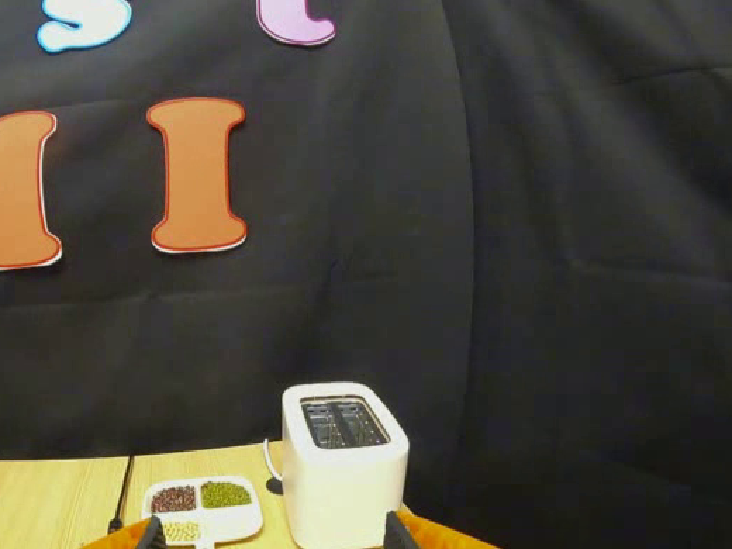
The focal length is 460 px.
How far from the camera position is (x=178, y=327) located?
2.192ft

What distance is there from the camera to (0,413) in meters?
0.534

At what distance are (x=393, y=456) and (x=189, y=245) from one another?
1.601ft

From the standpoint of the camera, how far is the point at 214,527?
0.414 meters

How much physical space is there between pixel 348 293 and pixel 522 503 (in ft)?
1.780

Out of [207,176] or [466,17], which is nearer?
[207,176]

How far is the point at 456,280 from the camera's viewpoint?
0.862 m

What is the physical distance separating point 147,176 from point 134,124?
0.106 meters

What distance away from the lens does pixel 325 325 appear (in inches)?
30.21

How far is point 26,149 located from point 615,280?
3.086ft

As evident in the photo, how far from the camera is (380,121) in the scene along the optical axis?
78.7 centimetres

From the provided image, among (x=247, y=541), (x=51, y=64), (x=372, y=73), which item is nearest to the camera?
(x=247, y=541)

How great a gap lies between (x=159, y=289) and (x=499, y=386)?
62.4 centimetres

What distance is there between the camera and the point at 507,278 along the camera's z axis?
797 millimetres

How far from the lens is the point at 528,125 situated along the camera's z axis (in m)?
0.758

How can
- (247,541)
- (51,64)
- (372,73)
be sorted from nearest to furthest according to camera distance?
(247,541), (51,64), (372,73)

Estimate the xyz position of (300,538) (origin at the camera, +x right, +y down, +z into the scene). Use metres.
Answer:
(-0.054, 0.305, 0.385)

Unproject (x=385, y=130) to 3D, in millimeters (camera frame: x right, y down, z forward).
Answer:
(45, -298, 789)

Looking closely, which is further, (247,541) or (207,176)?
(207,176)

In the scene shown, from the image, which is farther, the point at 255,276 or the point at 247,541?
the point at 255,276

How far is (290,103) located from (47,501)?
31.74 inches

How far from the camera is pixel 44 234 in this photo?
564 mm

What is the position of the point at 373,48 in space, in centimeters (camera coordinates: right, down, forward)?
(4.0, -49.5, 77.6)
